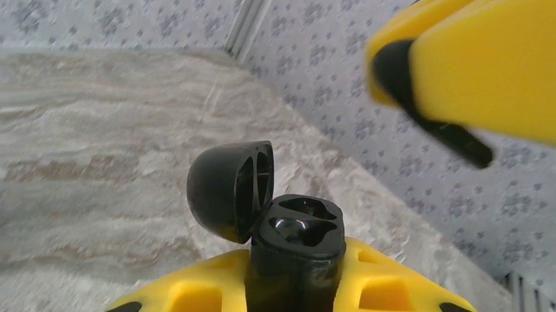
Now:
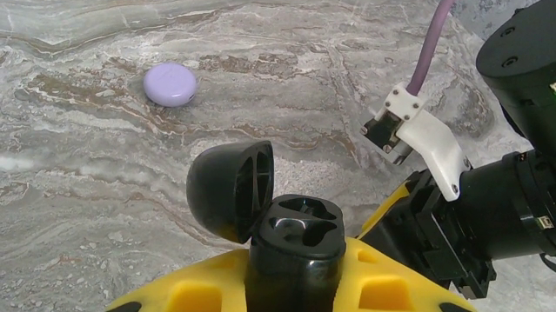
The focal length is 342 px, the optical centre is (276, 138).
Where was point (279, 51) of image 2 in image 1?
[117, 152]
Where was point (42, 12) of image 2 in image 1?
out of view
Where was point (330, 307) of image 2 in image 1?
on the gripper
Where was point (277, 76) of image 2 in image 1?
[112, 182]
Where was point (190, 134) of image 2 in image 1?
out of view
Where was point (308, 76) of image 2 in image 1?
[150, 179]
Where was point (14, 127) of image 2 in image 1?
out of view
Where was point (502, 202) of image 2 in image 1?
moved
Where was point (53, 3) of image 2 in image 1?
out of view
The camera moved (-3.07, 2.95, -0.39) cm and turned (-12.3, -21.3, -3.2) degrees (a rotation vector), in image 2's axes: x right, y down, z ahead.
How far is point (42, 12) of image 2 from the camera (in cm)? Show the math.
Match in image 1: out of view, so can't triangulate
Depth by eye ≈ 36.1 cm
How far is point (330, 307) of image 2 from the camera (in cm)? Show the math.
Match in image 1: it moves with the camera, so can't triangulate
Depth by eye ≈ 6.9 cm
